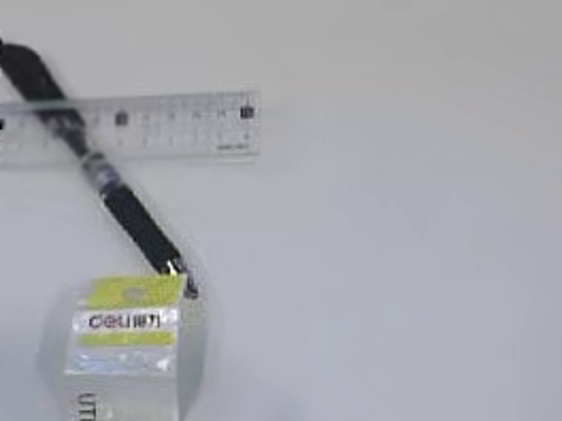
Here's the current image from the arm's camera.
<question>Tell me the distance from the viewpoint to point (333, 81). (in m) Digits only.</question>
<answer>0.445</answer>
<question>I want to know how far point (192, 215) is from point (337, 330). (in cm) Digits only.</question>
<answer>7.4</answer>
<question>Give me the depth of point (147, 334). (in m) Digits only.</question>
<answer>0.366</answer>
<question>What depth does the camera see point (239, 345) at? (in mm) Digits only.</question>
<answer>384</answer>
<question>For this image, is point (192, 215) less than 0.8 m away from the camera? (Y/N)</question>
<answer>Y</answer>
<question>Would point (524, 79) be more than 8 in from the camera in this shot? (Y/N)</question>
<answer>Y</answer>
